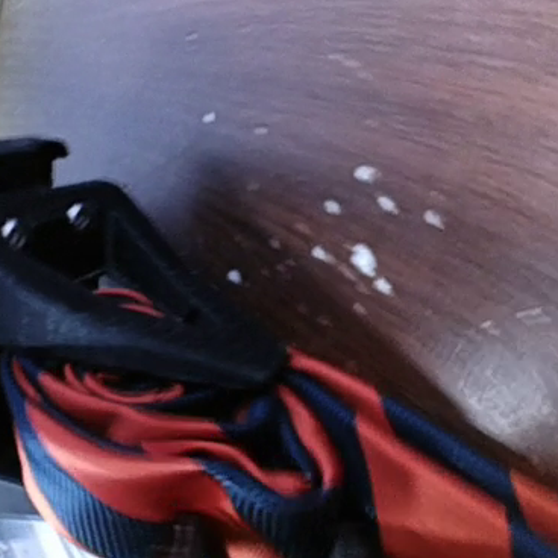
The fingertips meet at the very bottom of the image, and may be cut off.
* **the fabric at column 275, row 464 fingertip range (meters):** 0.019
